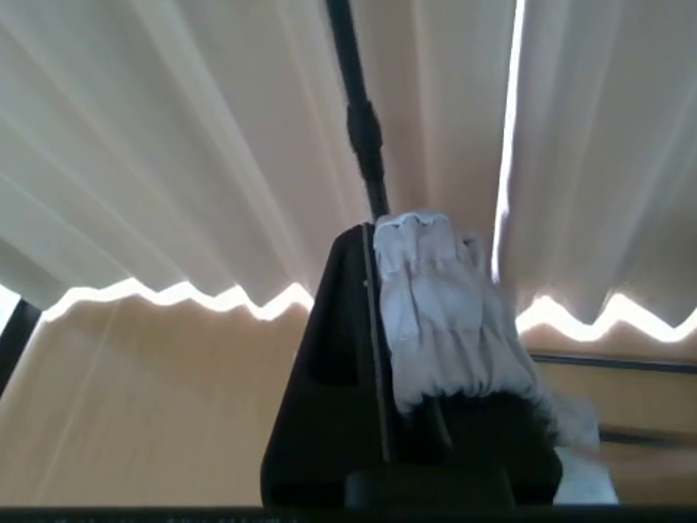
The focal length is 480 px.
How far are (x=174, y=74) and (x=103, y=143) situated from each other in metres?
0.240

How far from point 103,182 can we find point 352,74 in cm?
70.3

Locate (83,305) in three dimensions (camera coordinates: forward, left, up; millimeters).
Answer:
(1497, 837, -141)

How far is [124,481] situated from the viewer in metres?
1.192

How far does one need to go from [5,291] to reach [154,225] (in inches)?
25.98

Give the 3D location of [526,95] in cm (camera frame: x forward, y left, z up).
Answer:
(62.5, -23.4, 21.8)

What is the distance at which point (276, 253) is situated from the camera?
3.681 ft

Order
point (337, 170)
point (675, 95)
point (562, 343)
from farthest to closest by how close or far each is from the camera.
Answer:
point (562, 343) → point (337, 170) → point (675, 95)

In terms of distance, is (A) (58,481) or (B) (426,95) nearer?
(B) (426,95)

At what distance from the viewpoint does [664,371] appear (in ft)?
3.475

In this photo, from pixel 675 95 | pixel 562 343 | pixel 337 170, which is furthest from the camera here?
pixel 562 343

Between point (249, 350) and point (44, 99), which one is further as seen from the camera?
point (249, 350)

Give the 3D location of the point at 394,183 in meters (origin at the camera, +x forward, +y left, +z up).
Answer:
(0.857, -0.082, 0.139)

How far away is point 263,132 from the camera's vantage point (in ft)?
2.504

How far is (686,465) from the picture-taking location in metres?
0.964

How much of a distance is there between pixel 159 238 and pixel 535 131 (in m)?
0.848

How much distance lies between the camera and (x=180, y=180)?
2.981 ft

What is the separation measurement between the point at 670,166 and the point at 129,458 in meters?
1.342

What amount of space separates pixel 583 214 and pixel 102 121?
83.8 cm

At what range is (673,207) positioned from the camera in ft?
2.605

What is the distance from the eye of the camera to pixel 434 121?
2.370 ft

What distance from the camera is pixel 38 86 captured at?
732 millimetres
